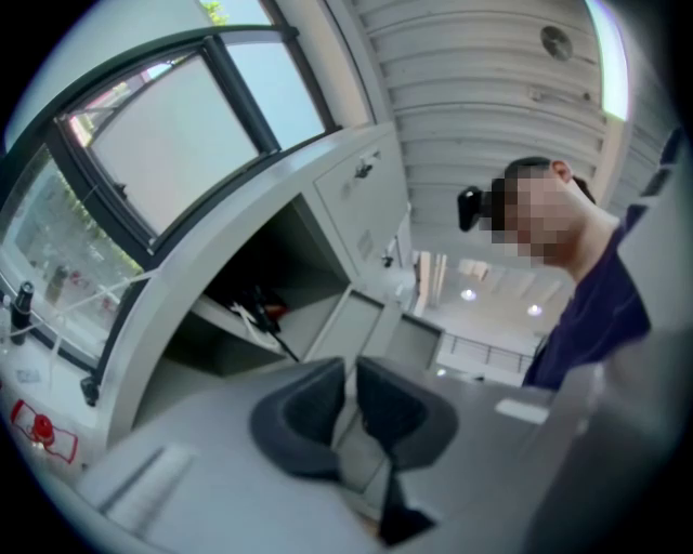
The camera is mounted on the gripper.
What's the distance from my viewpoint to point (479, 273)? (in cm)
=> Approximately 343 centimetres.
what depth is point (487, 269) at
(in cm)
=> Approximately 322 centimetres.
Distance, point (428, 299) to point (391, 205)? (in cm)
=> Approximately 497 centimetres.
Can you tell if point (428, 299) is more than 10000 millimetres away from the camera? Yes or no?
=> No.
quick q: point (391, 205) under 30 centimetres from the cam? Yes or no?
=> No.
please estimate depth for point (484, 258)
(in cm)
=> Approximately 140 centimetres.
